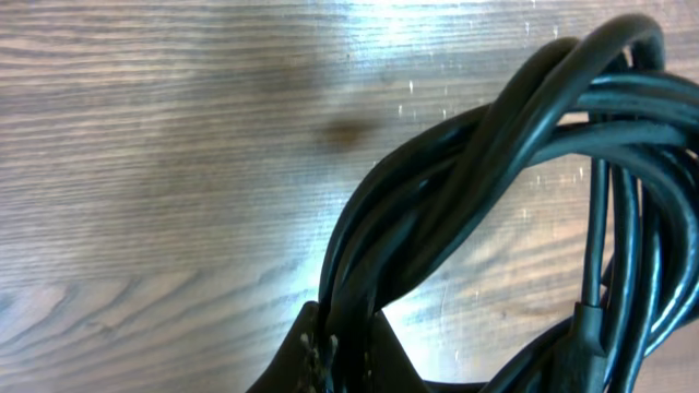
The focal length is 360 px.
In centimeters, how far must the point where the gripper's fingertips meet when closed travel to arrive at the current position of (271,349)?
12.8

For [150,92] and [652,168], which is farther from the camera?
[150,92]

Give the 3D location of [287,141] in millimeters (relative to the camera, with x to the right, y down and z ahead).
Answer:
(-28, -25, 158)

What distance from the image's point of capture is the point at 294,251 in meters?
0.18

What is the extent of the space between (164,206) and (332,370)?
0.395ft

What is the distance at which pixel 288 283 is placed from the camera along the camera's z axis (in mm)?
186

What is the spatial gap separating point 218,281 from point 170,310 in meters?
0.03

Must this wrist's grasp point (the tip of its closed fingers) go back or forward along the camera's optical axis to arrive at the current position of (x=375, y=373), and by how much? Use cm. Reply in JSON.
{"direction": "back", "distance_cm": 3.2}

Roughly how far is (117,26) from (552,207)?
0.21 m

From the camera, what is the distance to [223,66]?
0.14m

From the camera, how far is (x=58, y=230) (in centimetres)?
16.4

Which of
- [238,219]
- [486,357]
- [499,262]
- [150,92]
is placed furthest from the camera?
[486,357]

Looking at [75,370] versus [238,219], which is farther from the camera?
[75,370]

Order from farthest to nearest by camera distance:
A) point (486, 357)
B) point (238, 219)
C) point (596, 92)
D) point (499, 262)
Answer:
1. point (486, 357)
2. point (499, 262)
3. point (238, 219)
4. point (596, 92)

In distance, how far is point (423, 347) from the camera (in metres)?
0.21

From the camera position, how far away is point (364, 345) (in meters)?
0.08

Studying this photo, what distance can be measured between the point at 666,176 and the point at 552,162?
83 mm

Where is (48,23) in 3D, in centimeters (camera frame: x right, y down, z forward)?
(-11.4, -6.6, 13.3)

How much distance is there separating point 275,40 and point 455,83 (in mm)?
78

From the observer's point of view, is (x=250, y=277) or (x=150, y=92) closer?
(x=150, y=92)

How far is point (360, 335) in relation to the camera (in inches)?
3.34

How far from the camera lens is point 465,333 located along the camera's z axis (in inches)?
8.29

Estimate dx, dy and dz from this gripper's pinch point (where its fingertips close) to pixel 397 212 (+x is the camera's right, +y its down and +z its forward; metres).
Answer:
(0.012, -0.030, -0.010)

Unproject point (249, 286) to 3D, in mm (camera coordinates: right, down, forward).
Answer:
(-53, 47, 185)

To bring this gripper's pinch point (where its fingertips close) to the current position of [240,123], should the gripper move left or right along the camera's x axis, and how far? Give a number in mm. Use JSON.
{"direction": "left", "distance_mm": 46}

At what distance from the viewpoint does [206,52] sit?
0.14 metres

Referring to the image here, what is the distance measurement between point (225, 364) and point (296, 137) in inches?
5.53
